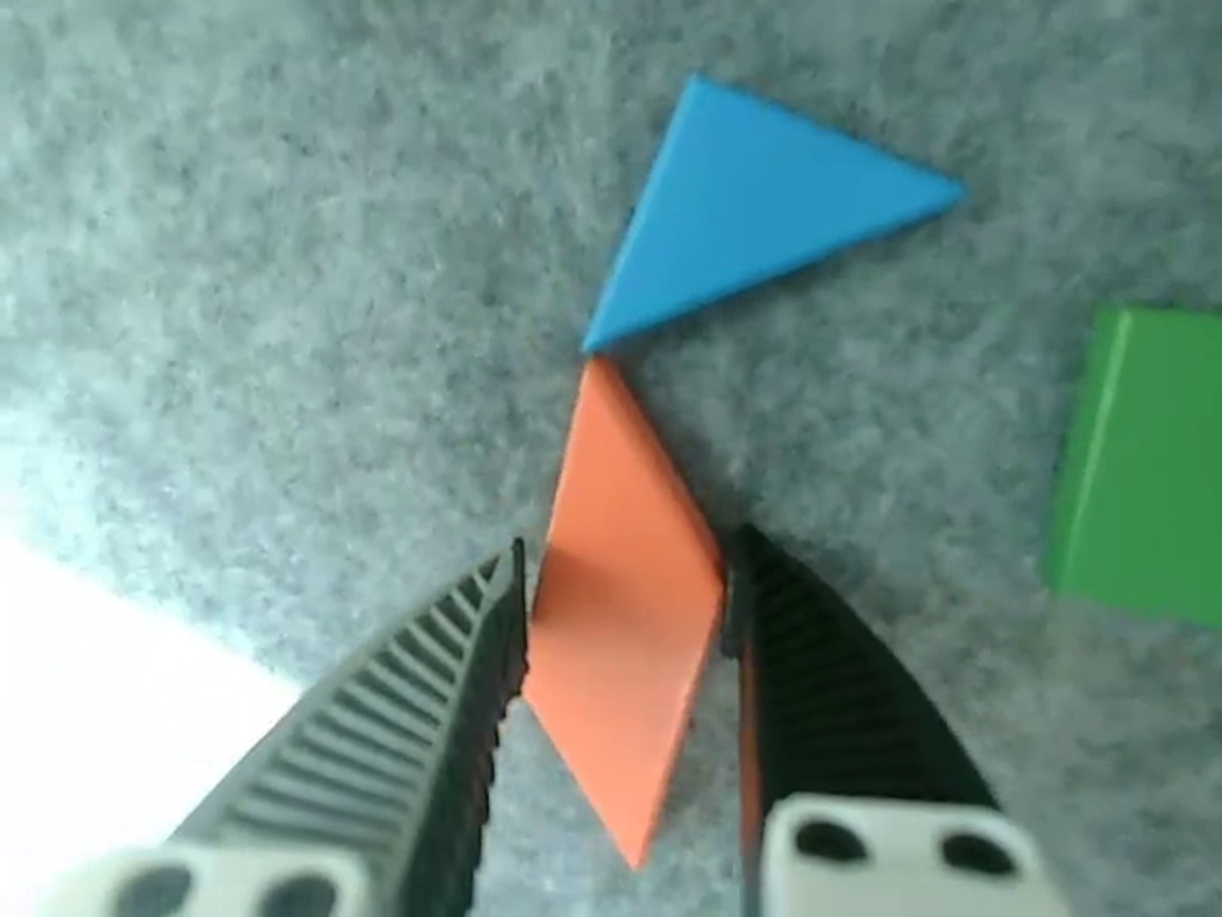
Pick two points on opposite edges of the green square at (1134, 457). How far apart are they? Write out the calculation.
Physical span ≈ 3.5 cm
Endpoints: (1134, 308), (1134, 610)
Span in pixels = 610 - 308 = 302 px
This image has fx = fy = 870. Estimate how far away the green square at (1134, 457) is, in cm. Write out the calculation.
Depth = focal length × physical span / span in pixels = 870 × 3.5 / 302 = 10.1 cm
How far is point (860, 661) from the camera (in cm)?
9.6
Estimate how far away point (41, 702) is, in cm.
14.1
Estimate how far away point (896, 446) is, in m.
0.107
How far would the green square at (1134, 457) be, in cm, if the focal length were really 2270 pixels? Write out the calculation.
Depth = focal length × physical span / span in pixels = 2270 × 3.5 / 302 = 26.3 cm
